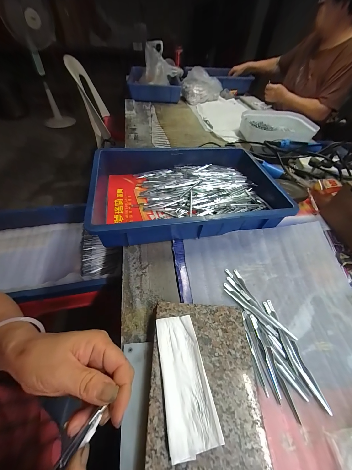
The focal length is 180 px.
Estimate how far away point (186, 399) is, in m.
0.22
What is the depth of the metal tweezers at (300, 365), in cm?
27.7
